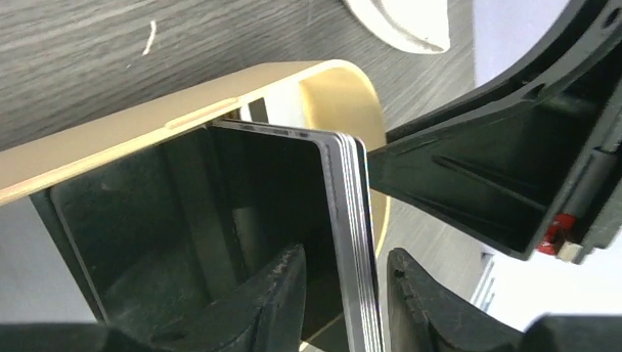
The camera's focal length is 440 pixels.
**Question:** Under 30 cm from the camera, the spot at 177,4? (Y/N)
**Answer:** Y

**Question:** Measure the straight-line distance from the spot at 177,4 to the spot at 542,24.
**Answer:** 34.6 cm

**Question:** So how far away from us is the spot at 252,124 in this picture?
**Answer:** 14.4 cm

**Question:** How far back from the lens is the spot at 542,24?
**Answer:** 38.3 cm

